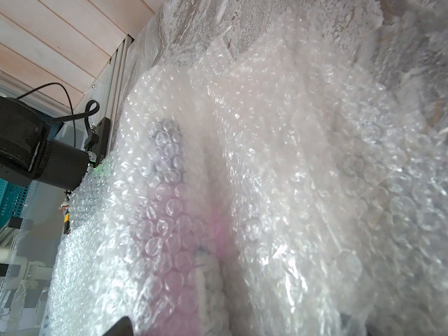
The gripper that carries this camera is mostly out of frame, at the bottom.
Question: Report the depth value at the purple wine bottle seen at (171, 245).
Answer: 11.7 centimeters

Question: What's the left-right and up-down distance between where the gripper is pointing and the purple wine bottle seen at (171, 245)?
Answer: Left by 3.5 centimeters, up by 1.6 centimeters

